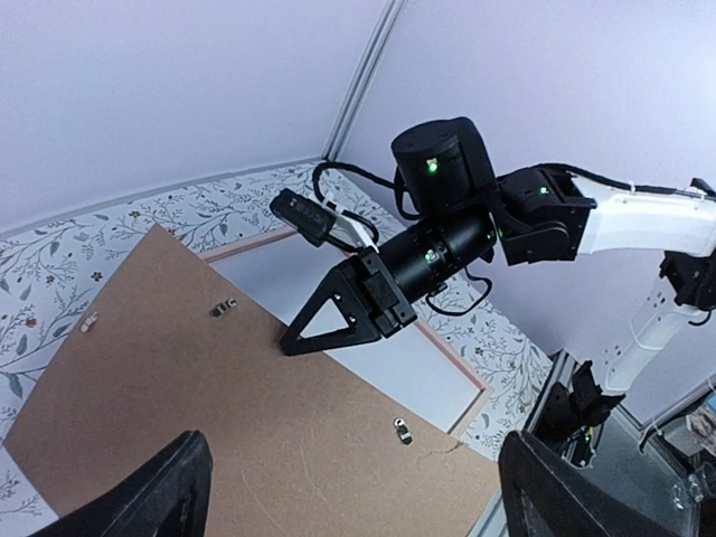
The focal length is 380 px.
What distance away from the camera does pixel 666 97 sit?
1.492ft

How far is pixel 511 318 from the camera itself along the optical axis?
793mm

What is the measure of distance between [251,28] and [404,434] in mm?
630

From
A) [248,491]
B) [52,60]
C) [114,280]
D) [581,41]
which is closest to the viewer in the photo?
[248,491]

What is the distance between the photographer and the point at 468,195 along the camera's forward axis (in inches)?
11.17

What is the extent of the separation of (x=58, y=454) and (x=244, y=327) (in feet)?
0.683

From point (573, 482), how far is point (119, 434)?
32.8 cm

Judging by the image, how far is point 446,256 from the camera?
302 mm

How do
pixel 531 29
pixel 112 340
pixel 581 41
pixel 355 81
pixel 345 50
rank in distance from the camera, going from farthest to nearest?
1. pixel 355 81
2. pixel 345 50
3. pixel 531 29
4. pixel 581 41
5. pixel 112 340

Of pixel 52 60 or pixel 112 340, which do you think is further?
pixel 52 60

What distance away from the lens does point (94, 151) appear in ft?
1.584

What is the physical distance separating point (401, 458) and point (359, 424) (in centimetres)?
4.5

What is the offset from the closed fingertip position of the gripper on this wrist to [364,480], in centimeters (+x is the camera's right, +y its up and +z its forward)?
(0.7, -12.3, 17.9)

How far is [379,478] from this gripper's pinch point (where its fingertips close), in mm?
219

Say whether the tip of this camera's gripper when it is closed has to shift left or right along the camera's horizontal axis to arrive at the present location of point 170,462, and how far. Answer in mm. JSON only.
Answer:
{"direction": "left", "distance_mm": 43}

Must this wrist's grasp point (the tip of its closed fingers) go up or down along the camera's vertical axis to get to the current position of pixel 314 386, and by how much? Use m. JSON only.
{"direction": "down", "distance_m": 0.049}

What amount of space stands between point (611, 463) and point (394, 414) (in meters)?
0.568

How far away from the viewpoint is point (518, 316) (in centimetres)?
78.4

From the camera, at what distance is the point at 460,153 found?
0.265m

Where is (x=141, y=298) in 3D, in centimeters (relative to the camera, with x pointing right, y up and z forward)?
(-19.4, -3.2, 31.0)

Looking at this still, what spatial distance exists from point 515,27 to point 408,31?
242mm

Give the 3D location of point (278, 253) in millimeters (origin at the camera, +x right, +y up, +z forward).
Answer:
(-126, 16, 620)

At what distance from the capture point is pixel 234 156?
730mm

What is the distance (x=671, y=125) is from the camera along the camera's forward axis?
18.27 inches

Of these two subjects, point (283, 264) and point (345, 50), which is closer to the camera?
point (283, 264)

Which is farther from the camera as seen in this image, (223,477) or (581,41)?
(581,41)

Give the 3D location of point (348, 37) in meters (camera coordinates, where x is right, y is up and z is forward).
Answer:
(-0.013, 0.480, 0.715)
